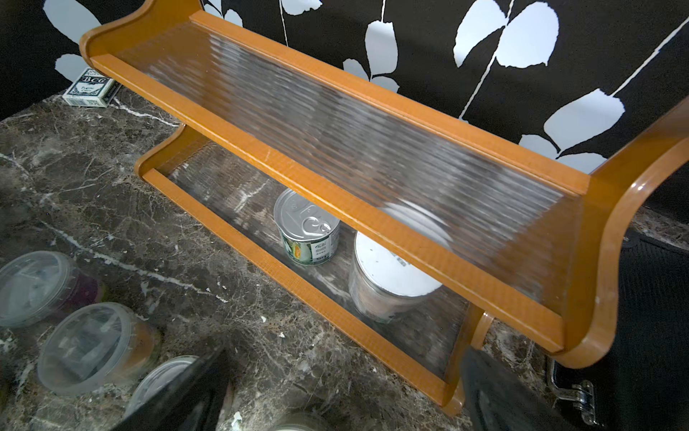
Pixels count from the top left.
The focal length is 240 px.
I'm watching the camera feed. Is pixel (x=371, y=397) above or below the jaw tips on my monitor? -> below
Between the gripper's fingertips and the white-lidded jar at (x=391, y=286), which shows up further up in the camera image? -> the white-lidded jar at (x=391, y=286)
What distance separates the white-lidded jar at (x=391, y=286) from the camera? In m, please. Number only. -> 0.189
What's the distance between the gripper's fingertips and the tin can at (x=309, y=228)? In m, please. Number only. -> 0.172
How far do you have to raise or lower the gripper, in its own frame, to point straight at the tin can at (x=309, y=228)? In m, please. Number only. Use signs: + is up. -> -0.034
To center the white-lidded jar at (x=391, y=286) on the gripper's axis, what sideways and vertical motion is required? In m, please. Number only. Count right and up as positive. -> (+0.038, -0.039)
